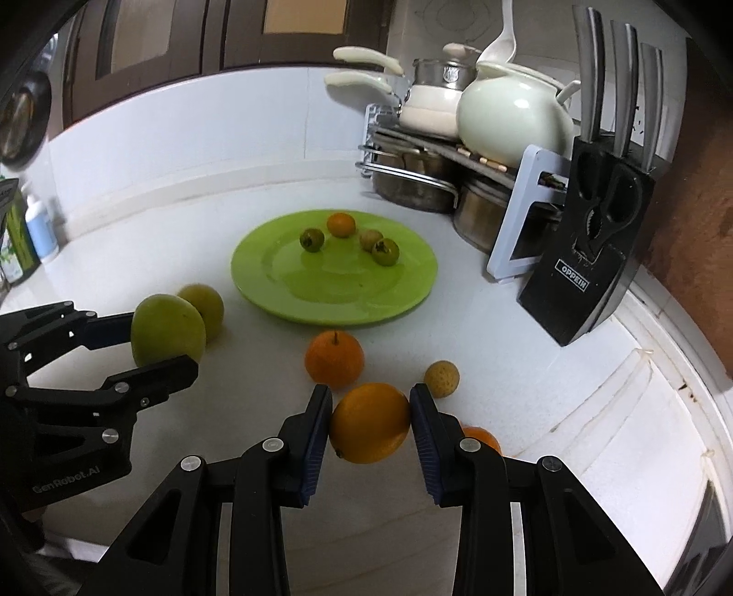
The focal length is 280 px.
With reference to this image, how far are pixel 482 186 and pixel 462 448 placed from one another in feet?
1.143

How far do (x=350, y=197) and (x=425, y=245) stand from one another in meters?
0.220

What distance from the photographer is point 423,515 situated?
13.6 cm

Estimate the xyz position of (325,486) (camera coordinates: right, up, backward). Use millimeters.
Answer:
(-27, -102, -145)

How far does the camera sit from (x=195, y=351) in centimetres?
13.2

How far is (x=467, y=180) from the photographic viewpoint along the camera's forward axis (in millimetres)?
356

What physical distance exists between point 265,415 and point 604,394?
31.2 cm

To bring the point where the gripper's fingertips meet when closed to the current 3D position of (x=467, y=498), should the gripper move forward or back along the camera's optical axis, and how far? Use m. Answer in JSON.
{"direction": "back", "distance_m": 0.067}

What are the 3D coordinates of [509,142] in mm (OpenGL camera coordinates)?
(150, 186, -237)

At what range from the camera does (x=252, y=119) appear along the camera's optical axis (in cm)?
40.6

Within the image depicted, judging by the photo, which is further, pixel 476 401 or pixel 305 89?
pixel 305 89

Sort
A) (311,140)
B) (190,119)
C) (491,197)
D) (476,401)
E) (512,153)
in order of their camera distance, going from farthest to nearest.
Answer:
(311,140) > (190,119) > (491,197) > (512,153) > (476,401)

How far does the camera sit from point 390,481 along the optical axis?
151 millimetres

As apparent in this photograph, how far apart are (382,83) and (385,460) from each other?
0.541 meters

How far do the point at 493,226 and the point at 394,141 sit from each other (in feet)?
0.674

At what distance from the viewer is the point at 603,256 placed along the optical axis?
0.633ft

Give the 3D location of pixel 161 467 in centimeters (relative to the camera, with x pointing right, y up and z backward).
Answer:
(-14.0, -10.2, -12.9)

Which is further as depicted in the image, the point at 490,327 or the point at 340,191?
the point at 340,191

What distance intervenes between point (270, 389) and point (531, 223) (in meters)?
0.347

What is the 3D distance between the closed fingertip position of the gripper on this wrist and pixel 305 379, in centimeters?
8.6

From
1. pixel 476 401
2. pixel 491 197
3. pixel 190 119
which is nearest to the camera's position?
pixel 476 401

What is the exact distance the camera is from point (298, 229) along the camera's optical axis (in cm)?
34.0

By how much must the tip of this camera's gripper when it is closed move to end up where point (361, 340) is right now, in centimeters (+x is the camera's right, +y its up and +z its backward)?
(-0.9, 1.5, -10.3)

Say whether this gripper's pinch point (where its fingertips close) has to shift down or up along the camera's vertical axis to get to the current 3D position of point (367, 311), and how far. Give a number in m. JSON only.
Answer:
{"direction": "up", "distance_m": 0.040}

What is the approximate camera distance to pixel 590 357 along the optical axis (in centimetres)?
24.4

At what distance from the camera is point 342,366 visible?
17.9 cm

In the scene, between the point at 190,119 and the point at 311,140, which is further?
the point at 311,140
